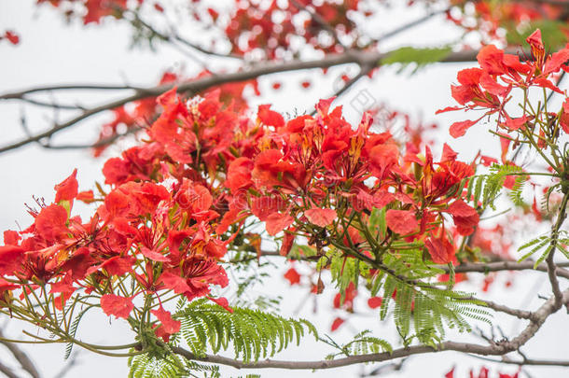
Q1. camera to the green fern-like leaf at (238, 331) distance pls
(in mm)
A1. Around 1654 mm.

